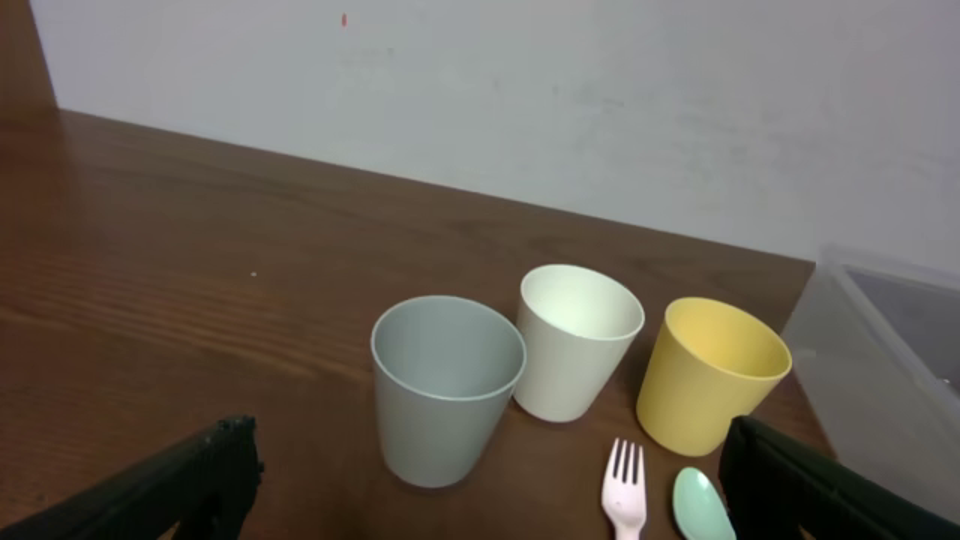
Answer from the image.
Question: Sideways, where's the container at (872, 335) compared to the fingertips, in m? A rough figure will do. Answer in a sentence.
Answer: To line the gripper up with the container at (872, 335), it needs to move 0.26 m to the right.

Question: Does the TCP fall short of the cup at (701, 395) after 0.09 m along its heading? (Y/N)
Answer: Y

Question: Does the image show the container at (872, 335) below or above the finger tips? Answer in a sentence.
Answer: In the image, the container at (872, 335) is above the finger tips.

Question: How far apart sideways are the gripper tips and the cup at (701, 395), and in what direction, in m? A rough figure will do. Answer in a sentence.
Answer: To line the gripper up with the cup at (701, 395), it needs to move 0.13 m to the right.

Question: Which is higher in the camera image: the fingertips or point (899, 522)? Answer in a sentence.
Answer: In the camera image, the fingertips appear higher than point (899, 522).

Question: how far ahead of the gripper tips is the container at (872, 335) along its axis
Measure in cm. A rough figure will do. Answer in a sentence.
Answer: The container at (872, 335) lies ahead of the gripper tips, along the gripper axis, by 20 cm.

